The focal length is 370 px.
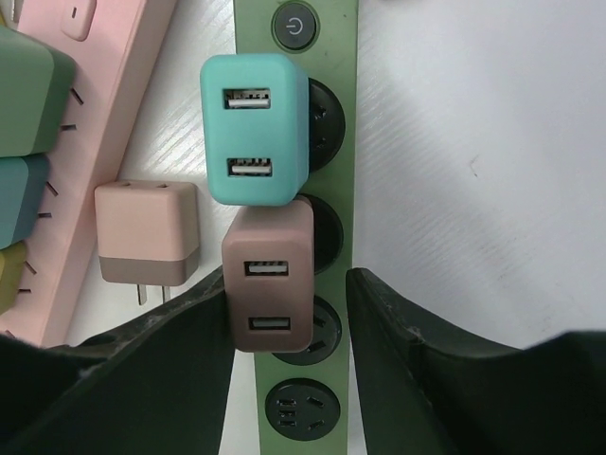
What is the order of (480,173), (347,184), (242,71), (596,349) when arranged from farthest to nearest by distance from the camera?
1. (480,173)
2. (347,184)
3. (242,71)
4. (596,349)

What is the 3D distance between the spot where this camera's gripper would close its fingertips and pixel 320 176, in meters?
0.04

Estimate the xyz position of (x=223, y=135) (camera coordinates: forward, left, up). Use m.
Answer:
(0.099, 0.021, 0.024)

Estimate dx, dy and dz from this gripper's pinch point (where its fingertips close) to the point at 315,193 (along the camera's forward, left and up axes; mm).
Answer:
(3, -9, 31)

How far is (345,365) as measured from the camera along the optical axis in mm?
174

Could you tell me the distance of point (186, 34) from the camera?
163mm

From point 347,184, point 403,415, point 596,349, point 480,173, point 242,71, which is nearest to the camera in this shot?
point 596,349

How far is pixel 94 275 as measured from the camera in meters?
0.20

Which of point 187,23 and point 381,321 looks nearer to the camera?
point 381,321

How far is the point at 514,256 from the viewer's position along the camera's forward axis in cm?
18.1

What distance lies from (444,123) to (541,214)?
0.06 m

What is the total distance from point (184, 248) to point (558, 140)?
0.18 metres

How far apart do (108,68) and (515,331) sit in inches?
8.90

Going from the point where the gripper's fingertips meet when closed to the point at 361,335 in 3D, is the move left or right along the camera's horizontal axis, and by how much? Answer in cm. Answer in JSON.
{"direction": "right", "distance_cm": 2.0}

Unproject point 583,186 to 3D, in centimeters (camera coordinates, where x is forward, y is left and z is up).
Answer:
(17.0, -13.1, 1.8)

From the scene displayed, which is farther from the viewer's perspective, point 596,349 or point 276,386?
point 276,386

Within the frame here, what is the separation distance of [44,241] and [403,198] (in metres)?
0.17

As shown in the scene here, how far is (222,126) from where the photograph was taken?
99mm

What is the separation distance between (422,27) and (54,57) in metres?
0.14

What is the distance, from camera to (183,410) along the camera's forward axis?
76 millimetres

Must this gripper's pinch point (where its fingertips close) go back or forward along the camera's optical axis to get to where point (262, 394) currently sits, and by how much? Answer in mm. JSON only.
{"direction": "forward", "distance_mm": 34}

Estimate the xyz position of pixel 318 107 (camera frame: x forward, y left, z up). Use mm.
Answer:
(139, -7, 44)

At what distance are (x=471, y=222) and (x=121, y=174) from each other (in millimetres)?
172

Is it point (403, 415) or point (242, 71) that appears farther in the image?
point (242, 71)

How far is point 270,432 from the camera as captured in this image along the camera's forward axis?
188 mm

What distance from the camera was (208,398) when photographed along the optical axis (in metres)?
0.09

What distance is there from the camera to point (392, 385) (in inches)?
2.92
